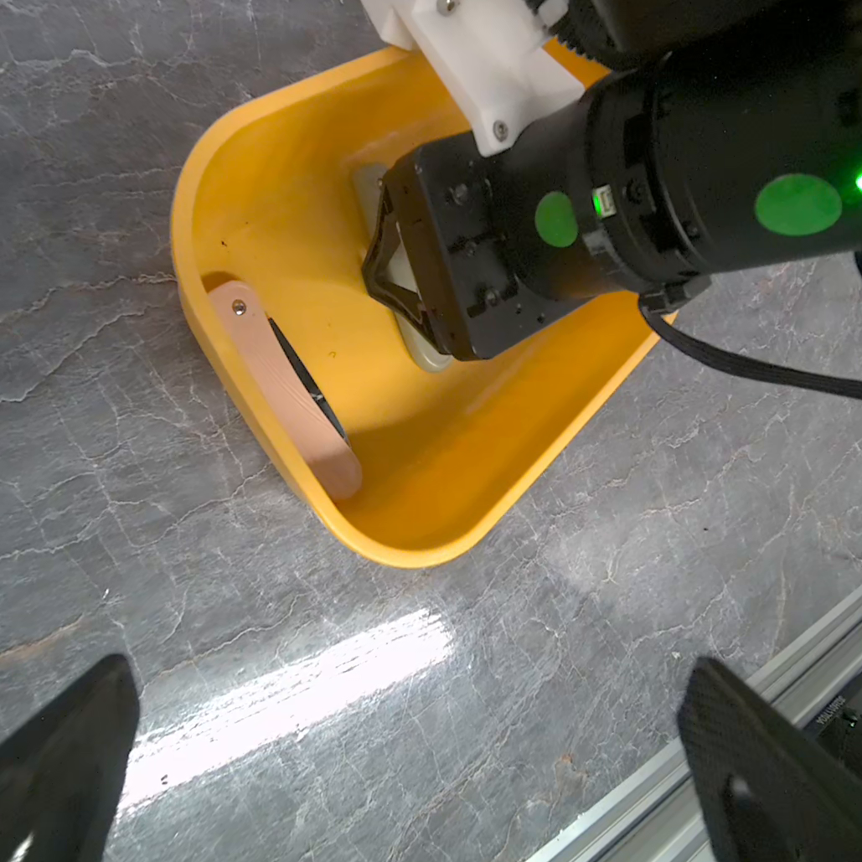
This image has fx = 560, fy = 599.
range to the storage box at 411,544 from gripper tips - 11cm
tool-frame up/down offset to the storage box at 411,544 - 6cm down
